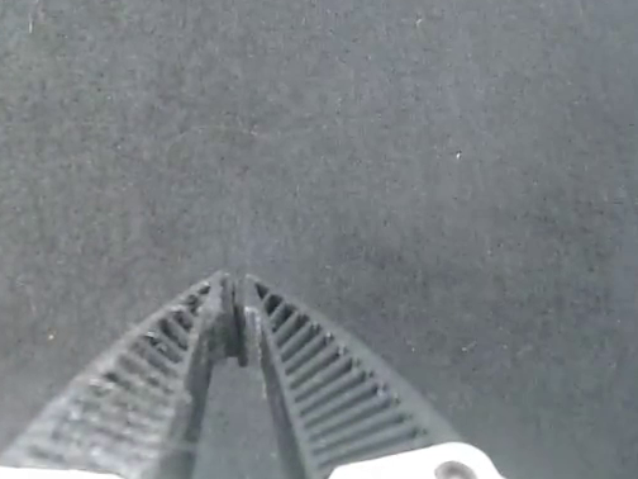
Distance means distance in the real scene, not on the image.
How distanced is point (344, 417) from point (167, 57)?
13.6 cm

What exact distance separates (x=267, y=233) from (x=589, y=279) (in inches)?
3.86

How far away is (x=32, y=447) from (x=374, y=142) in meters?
0.132

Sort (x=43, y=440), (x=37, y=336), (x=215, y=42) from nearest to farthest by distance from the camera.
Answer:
1. (x=43, y=440)
2. (x=37, y=336)
3. (x=215, y=42)

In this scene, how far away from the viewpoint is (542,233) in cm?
18.2

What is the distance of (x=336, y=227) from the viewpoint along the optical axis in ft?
0.577

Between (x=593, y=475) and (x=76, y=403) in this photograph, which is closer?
(x=76, y=403)

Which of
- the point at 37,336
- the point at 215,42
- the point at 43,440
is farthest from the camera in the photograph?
the point at 215,42

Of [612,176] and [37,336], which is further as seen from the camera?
[612,176]

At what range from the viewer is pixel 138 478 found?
0.077m

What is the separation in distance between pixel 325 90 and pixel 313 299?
67 millimetres

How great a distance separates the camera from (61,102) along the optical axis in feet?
0.574

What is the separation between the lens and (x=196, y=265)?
0.169 meters

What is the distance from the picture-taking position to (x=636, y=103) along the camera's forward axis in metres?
0.194

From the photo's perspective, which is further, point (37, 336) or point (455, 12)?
point (455, 12)

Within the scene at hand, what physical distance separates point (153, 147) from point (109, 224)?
27 mm

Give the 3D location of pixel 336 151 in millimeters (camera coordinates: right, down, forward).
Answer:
(5, -28, 181)

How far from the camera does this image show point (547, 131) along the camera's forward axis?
7.45 inches

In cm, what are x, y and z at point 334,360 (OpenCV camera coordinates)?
(0.3, 2.2, 10.4)

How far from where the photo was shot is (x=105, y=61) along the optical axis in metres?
0.179

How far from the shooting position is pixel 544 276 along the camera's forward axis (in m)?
0.179

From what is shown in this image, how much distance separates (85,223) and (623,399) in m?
0.165

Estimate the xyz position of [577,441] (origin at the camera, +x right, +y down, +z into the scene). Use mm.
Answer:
(73, 57, 170)
